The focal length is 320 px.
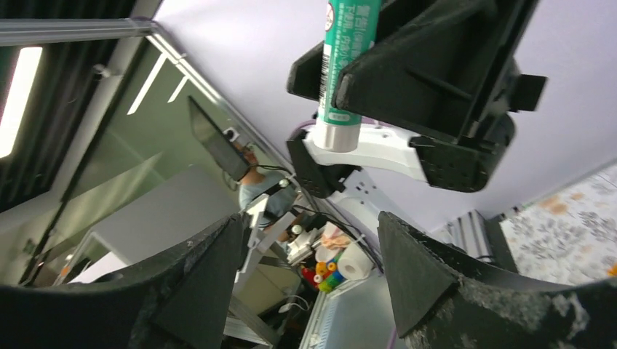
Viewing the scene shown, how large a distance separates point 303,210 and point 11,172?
3.41 m

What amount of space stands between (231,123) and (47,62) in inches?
90.51

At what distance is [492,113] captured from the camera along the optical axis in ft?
0.81

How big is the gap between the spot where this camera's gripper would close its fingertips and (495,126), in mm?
209

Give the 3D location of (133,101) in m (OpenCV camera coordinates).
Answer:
(-1.666, -0.718, 2.924)

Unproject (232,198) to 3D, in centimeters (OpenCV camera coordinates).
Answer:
(-66.7, 16.9, 266.1)

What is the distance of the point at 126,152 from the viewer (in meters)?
3.22

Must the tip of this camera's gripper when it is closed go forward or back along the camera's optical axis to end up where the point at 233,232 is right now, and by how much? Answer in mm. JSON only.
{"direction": "back", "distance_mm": 19}

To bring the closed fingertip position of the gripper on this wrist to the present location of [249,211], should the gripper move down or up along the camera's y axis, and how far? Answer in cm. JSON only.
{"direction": "down", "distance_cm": 6.2}

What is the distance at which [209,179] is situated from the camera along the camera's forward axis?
2.67 metres

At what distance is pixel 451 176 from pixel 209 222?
233.8 centimetres

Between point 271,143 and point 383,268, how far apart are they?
472mm

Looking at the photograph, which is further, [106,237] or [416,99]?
[106,237]

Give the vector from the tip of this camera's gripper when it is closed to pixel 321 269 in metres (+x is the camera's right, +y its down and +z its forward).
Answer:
(0.035, 0.305, 0.964)

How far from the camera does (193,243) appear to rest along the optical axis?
101mm

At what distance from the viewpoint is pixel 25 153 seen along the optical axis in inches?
111.04

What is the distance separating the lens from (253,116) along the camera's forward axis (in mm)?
855

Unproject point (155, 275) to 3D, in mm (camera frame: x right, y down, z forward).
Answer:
(-37, 23, 74)

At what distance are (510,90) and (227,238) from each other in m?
0.23

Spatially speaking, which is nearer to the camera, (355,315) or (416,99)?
(416,99)

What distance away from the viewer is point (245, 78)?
2.658 ft

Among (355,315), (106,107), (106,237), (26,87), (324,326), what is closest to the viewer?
(355,315)

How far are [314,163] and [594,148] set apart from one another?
0.62 m

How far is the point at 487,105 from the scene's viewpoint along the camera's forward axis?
16.8cm

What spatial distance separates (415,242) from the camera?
0.10 m

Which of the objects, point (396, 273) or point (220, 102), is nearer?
point (396, 273)

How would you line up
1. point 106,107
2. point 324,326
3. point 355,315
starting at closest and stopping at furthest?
1. point 355,315
2. point 324,326
3. point 106,107
